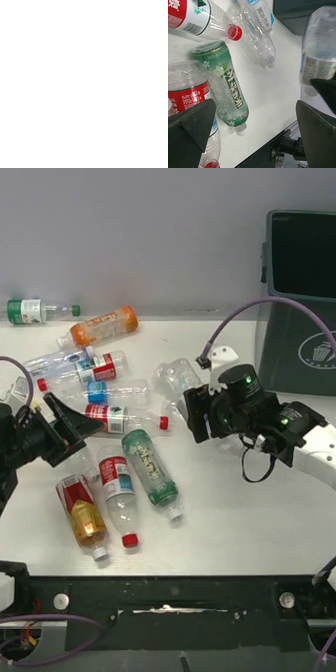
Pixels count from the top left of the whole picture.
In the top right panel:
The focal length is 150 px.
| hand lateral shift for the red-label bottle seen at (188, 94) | left 10.1cm |
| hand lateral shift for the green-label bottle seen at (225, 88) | left 6.1cm |
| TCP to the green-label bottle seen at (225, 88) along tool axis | 9.5cm |
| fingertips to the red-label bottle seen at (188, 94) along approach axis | 4.7cm |
